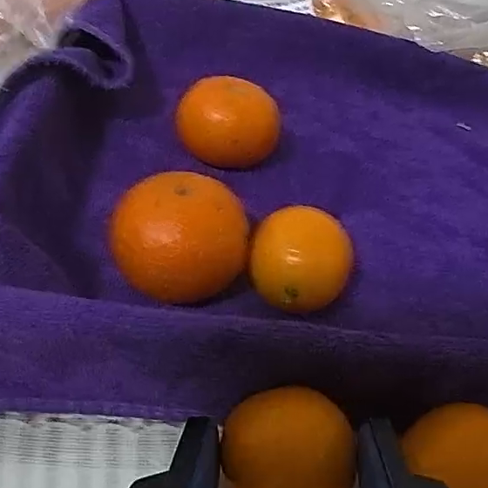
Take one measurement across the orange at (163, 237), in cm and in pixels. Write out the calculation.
Actual size ≈ 3.9 cm
Opposite edges: (109, 237), (247, 237)
Size in the image = 247 - 109 = 138 px
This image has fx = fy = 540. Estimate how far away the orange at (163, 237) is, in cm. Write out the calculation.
Distance from the camera = focal length × actual size / size in the image = 540 × 3.9 / 138 = 15.3 cm
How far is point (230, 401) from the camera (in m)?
0.130
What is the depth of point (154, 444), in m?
0.134
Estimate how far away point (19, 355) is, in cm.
11.2
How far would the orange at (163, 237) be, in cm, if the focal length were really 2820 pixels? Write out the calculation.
Distance from the camera = focal length × actual size / size in the image = 2820 × 3.9 / 138 = 79.7 cm
